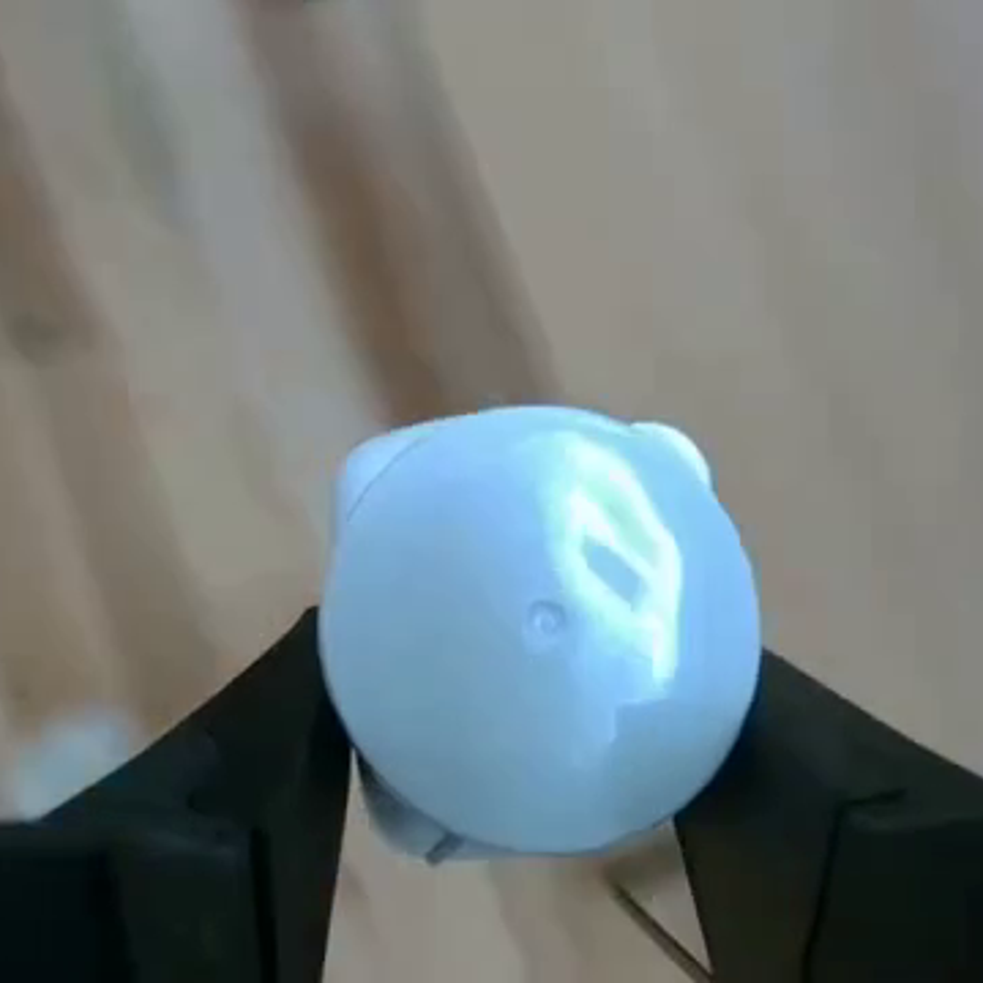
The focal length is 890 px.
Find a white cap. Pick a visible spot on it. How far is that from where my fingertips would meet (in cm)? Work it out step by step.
Where the fingertips would meet: pixel (484, 649), depth ≈ 10.9 cm
White cap: pixel (539, 618), depth ≈ 7.4 cm
Forward = object depth - fingertip depth = 7.4 - 10.9 = -3.5 cm
Right of the fingertips ≈ 0.1 cm
Down from the fingertips ≈ -0.8 cm
Total distance = √(forward² + right² + down²) = √((-3.5)² + 0.1² + (-0.8)²) = 3.6 cm
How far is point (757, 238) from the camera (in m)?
0.233
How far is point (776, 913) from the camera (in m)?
0.071
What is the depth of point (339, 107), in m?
0.376
